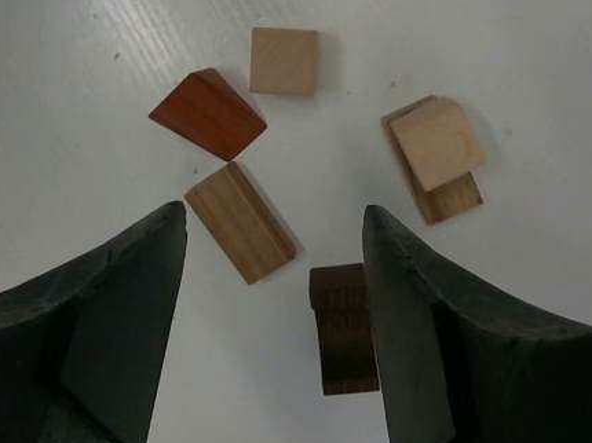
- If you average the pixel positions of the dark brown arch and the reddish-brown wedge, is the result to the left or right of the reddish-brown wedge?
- Right.
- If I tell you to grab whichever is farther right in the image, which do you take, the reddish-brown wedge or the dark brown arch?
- The dark brown arch.
